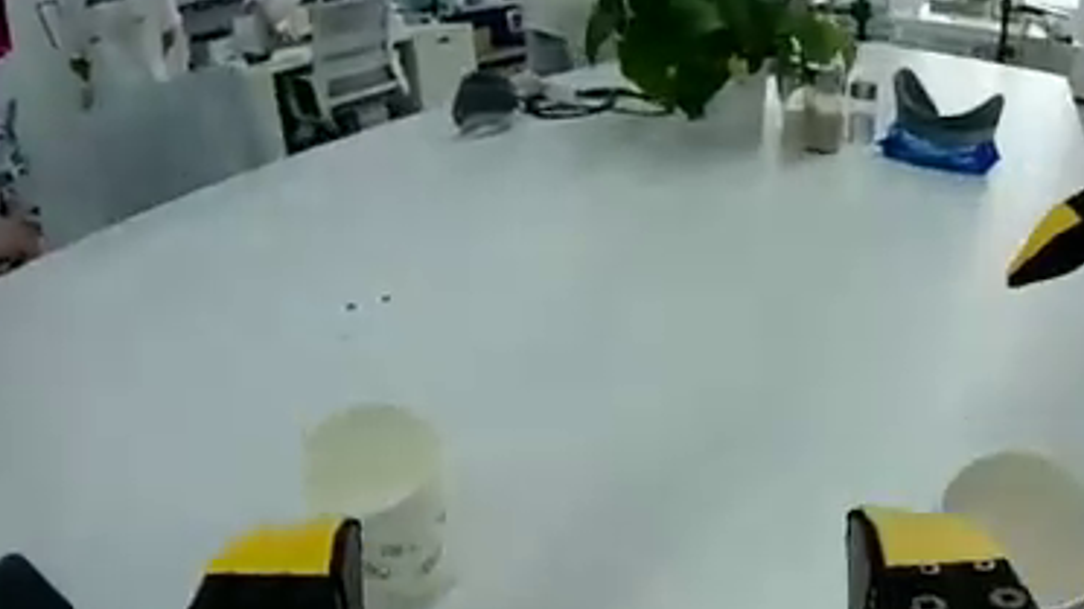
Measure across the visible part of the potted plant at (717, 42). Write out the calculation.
Real span ≈ 31.7 cm
Endpoints: (599, 0), (811, 75)
Span in pixels = √((811 − 599)² + (75 − 0)²) = 225 px
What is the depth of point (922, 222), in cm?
61.3
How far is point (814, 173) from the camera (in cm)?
76.1
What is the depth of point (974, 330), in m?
0.43
